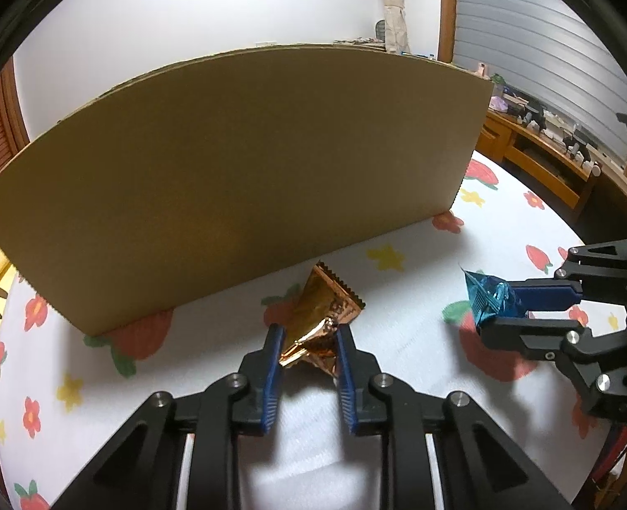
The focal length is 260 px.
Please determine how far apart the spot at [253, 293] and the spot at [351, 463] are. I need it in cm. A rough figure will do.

Around 11 cm.

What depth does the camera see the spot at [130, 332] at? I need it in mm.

Approximately 128 mm.

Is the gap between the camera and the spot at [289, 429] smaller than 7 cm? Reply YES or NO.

NO

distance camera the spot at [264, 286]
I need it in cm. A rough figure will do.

Looks like 15 cm.

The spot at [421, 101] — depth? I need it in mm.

Close to 107 mm.

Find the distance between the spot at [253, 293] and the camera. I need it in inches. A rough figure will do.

About 6 in from the camera.

